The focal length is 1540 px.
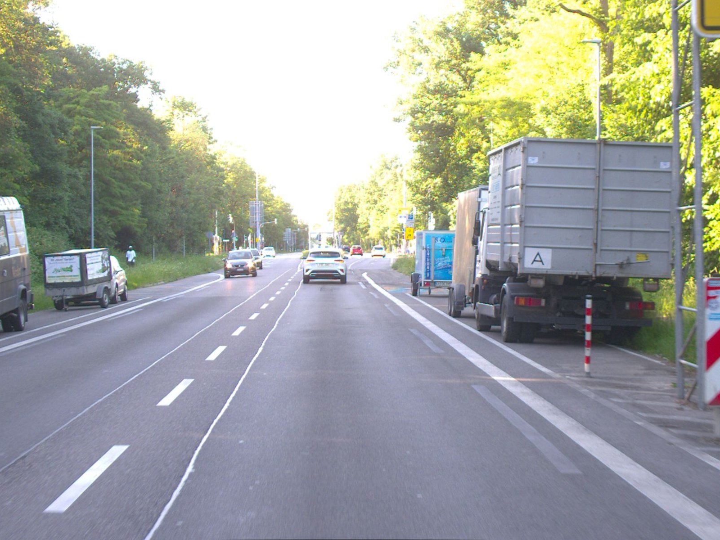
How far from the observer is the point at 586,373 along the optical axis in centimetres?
1875

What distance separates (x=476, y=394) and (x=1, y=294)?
14.0 metres

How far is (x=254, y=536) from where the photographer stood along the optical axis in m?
8.12

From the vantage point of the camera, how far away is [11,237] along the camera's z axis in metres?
29.0

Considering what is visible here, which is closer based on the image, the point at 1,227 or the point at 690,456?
the point at 690,456

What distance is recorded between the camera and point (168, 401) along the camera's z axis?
15.1m

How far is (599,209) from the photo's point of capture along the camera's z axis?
23241 millimetres

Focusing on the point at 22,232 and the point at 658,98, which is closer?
the point at 22,232

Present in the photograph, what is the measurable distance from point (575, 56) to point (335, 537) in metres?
69.6

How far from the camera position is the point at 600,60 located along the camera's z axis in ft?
240

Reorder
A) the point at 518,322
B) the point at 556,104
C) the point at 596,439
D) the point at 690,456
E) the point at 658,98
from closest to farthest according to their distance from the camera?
the point at 690,456 < the point at 596,439 < the point at 518,322 < the point at 658,98 < the point at 556,104

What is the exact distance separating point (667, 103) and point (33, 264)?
17.0m

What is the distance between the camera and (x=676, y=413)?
1453 cm

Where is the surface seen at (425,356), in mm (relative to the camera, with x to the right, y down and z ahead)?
(899, 1173, 21000)

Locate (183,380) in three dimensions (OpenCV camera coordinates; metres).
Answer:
(-2.01, 1.25, 17.61)

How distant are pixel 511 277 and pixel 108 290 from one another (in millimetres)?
17612

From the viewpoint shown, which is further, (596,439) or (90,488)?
(596,439)

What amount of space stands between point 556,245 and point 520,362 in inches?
133

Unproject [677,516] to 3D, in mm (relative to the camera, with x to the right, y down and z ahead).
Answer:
(1818, 1401, 8855)

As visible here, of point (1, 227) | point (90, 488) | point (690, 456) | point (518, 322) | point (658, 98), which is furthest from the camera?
point (658, 98)

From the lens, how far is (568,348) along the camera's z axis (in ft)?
77.1

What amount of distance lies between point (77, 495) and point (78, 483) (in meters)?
0.47

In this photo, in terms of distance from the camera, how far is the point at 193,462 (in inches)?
426
